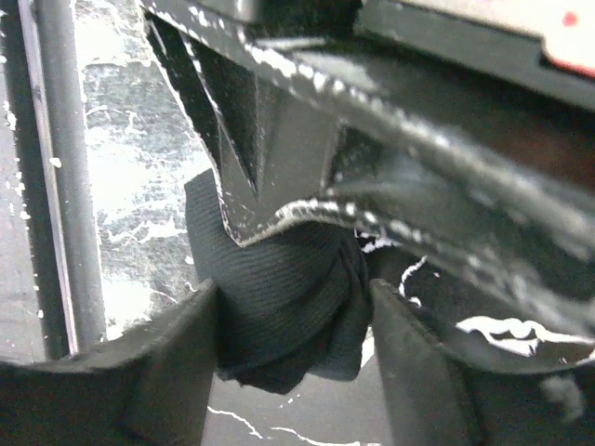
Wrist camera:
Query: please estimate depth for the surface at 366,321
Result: 4.4 in.
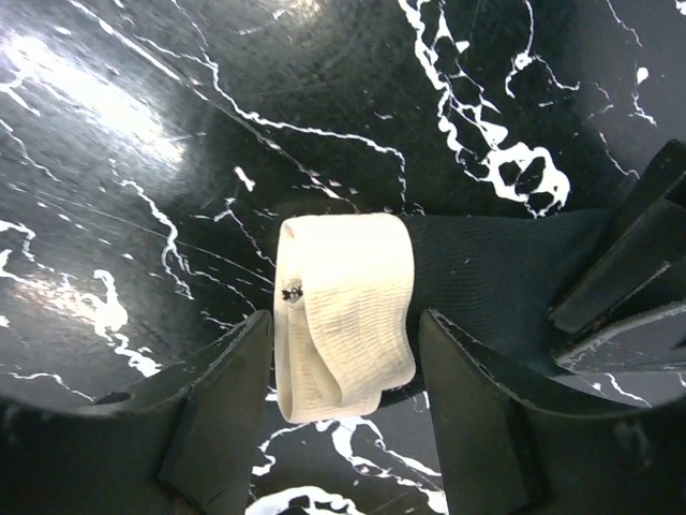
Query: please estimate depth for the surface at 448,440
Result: 4.0 in.
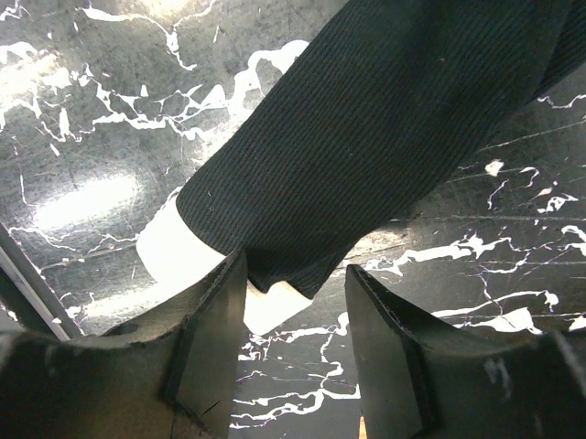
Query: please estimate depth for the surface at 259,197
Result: 5.4 in.
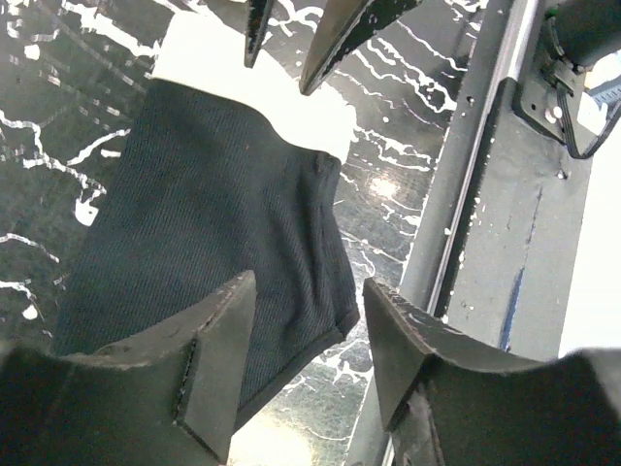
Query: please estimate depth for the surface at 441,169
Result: 11.6 in.
